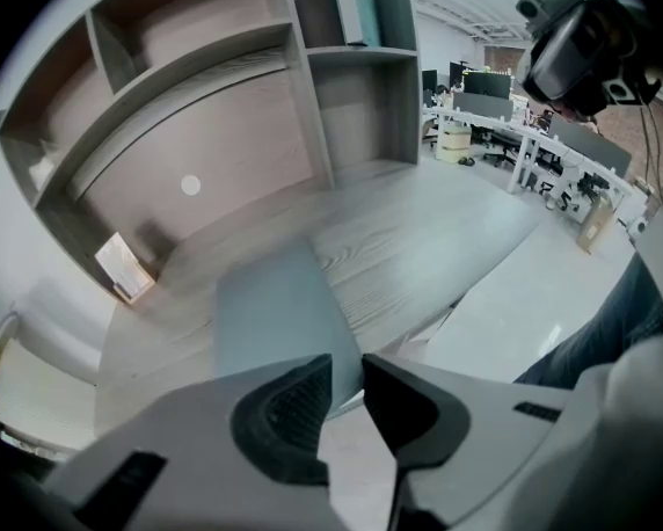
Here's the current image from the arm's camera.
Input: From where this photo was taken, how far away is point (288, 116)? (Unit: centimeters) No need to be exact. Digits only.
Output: 34
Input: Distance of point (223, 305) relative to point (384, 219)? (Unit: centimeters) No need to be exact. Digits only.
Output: 28
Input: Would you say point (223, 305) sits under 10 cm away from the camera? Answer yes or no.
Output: no
